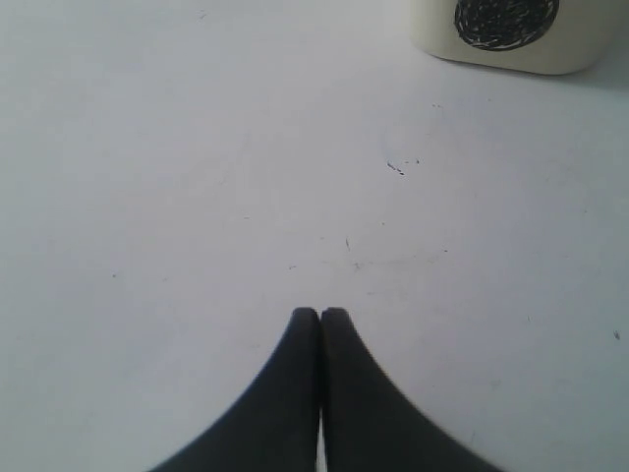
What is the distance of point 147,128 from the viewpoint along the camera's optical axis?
1.109 ft

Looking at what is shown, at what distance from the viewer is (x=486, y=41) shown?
36.6 centimetres

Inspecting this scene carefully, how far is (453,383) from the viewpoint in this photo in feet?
0.710

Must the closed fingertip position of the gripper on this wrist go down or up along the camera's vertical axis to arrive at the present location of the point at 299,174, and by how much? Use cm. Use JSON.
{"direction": "up", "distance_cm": 5.7}

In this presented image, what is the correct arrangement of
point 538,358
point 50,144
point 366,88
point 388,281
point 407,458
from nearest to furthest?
point 407,458 → point 538,358 → point 388,281 → point 50,144 → point 366,88

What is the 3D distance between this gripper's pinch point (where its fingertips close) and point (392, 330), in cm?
12.2

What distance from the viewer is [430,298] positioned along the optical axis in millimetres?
246

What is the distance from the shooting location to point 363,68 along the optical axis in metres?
0.395

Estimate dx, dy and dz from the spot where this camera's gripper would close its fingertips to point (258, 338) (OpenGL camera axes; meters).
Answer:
(-0.027, -0.027, -0.110)

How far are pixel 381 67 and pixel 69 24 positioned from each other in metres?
0.283

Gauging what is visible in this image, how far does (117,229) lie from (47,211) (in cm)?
4.6

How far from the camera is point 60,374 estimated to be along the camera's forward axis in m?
0.218

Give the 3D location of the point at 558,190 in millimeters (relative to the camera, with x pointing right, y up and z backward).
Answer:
(152, 15, -302)

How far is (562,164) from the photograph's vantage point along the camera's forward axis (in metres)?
0.317

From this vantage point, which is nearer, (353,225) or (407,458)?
(407,458)

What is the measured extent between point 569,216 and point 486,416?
0.139m

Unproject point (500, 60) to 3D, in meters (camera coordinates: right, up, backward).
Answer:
(0.145, 0.119, -0.377)

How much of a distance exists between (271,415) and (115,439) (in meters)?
0.160

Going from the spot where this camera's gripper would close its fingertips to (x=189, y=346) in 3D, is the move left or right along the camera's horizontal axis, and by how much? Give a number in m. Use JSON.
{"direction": "left", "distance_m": 0.059}

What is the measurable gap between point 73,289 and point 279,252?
0.106 m

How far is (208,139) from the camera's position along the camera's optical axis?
0.331m

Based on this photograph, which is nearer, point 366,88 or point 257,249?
point 257,249

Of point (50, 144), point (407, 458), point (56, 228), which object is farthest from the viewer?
point (50, 144)

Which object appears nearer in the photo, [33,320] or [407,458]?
[407,458]

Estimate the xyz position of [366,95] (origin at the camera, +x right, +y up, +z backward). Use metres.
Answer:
(0.041, 0.090, -0.368)

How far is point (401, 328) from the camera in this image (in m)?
0.234

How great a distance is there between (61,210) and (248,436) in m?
0.259
